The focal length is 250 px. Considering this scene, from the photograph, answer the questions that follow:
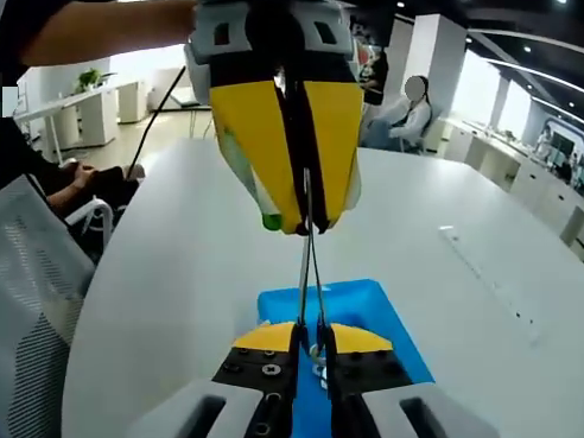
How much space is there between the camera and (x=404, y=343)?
187mm

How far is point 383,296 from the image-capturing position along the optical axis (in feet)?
0.73

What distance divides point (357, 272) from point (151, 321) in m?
0.26

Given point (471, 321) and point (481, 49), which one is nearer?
point (471, 321)

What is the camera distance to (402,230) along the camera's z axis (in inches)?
16.46

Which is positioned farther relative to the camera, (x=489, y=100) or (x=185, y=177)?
(x=489, y=100)

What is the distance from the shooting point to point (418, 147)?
1946 mm

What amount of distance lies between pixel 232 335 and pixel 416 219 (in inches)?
15.76

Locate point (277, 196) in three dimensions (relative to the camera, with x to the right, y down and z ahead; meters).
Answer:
(-0.005, -0.007, 0.082)

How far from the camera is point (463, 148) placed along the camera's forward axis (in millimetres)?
2422

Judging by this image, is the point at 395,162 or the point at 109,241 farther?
the point at 395,162

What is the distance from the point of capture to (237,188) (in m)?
0.47

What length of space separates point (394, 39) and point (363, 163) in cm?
414.5

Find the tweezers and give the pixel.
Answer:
(304, 275)

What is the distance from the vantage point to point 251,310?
0.841 ft

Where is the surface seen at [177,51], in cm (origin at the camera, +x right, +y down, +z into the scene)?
(-198.5, -273.1, 317.5)

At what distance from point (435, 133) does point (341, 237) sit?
4120 millimetres

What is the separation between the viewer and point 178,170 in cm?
50.5
